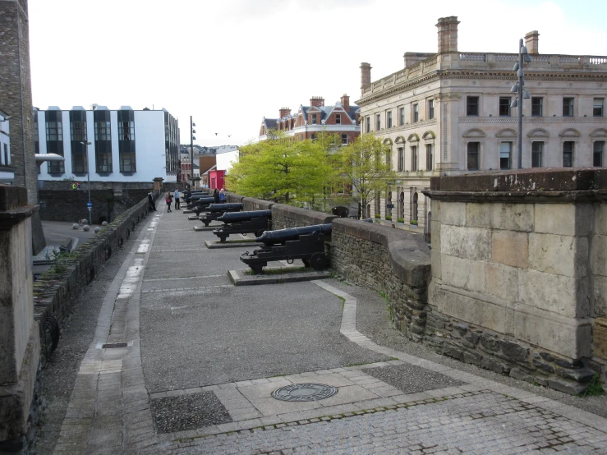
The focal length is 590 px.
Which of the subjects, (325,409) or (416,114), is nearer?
(325,409)

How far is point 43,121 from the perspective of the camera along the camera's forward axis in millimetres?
79312

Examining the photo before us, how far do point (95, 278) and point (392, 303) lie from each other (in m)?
7.87

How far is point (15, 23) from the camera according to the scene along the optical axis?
36375mm

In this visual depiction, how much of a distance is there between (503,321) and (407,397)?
5.00 feet

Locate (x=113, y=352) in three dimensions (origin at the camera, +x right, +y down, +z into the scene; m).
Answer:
(-2.62, 1.73, 8.12)

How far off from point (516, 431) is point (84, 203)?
6139 centimetres

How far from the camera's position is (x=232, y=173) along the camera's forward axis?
50375mm

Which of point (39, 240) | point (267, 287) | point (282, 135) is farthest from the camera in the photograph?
point (282, 135)

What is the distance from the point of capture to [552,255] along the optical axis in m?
5.91

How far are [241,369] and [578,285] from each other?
12.8 feet

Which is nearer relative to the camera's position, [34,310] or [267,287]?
[34,310]

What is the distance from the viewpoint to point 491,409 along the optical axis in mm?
5473

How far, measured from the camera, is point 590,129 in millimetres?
45688

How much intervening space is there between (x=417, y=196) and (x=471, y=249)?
4153 centimetres

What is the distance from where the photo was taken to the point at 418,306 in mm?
8203

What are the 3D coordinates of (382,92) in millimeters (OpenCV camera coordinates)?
(7094, -12156, 52875)

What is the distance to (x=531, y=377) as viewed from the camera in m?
6.17

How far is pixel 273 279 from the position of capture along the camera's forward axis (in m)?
13.4

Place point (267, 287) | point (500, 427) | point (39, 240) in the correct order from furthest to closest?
1. point (39, 240)
2. point (267, 287)
3. point (500, 427)

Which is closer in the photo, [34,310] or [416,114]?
[34,310]

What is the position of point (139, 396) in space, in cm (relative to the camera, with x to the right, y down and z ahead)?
(-173, 178, 621)

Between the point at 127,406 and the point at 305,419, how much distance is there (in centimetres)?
186
